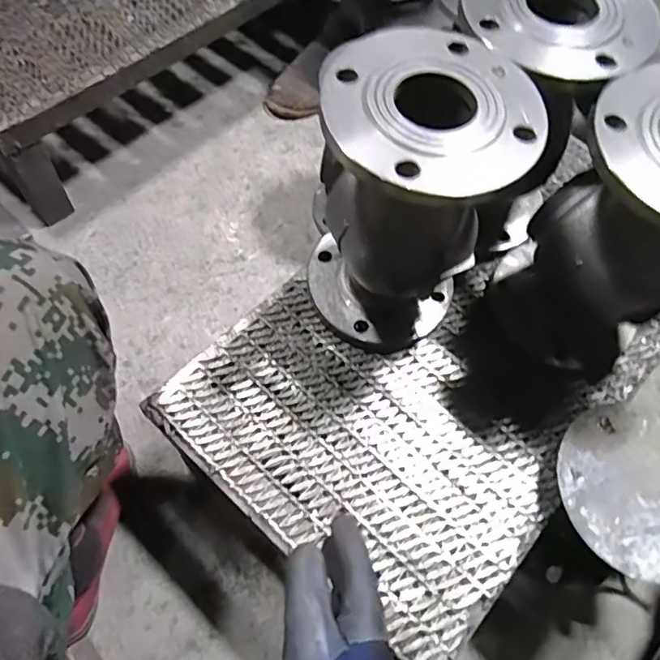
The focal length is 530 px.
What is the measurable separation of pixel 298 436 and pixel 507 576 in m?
0.243

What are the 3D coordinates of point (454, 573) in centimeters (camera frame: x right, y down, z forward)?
(12.0, 23.4, 51.0)

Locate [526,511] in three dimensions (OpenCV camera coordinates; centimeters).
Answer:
(20.1, 18.5, 54.3)

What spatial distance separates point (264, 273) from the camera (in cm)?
88.6

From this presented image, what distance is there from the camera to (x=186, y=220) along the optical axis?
3.017ft

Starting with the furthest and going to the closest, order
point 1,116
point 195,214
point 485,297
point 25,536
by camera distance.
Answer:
point 195,214
point 1,116
point 485,297
point 25,536

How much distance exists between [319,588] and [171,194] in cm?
78.1

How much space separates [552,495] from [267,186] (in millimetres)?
668

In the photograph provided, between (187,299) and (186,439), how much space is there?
0.346m

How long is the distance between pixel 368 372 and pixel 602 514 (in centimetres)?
26.9

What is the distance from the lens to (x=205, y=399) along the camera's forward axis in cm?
57.5

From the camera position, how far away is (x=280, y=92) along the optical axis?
1007mm

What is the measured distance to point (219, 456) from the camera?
0.549m

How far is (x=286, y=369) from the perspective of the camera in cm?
60.1

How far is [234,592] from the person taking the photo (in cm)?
67.7

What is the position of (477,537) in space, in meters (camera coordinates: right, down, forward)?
(0.146, 0.206, 0.528)

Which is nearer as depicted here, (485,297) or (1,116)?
(485,297)

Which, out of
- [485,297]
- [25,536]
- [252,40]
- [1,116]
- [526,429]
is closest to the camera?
[25,536]

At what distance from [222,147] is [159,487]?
2.023ft

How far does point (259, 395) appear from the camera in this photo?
58.5 centimetres

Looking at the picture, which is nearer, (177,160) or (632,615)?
(632,615)

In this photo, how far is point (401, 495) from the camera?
1.788ft
